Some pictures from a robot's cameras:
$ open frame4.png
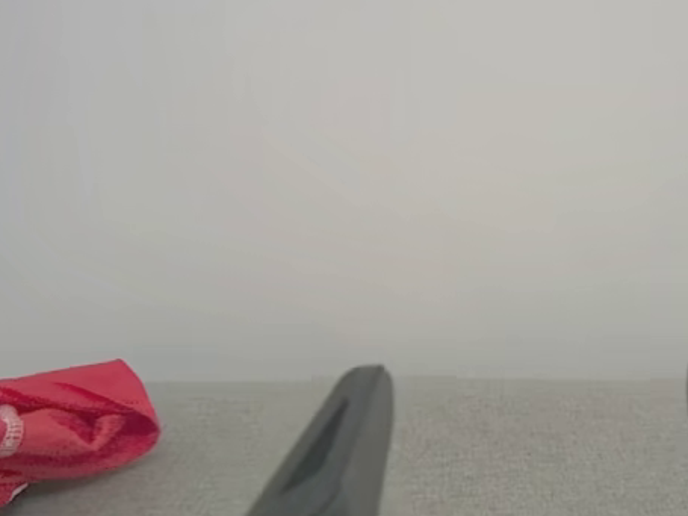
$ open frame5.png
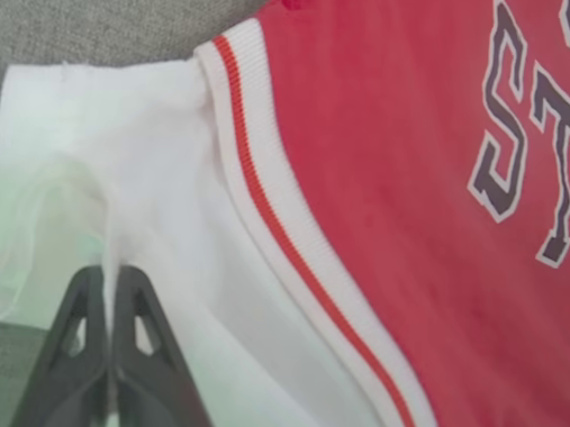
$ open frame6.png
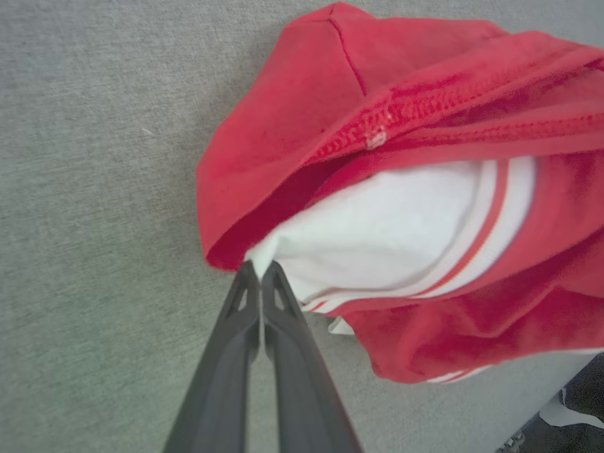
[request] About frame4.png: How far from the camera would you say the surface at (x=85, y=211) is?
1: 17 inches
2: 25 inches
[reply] 2: 25 inches
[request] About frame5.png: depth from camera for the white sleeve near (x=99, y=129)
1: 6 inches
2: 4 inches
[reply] 2: 4 inches
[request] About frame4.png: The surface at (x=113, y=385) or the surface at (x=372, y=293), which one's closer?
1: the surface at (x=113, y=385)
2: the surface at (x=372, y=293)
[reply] 1: the surface at (x=113, y=385)
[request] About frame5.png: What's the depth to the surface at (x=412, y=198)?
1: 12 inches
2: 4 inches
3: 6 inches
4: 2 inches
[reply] 3: 6 inches
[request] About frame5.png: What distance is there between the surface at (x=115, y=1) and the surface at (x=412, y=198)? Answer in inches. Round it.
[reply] 4 inches
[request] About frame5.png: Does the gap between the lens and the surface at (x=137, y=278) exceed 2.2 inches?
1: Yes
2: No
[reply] 1: Yes
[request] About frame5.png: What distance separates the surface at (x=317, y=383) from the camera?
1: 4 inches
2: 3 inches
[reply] 1: 4 inches
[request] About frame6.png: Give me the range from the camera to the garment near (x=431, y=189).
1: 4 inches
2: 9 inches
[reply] 1: 4 inches
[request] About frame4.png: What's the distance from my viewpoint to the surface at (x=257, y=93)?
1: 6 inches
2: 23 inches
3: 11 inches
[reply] 2: 23 inches
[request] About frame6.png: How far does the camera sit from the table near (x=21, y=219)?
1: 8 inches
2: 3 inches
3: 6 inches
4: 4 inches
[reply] 4: 4 inches
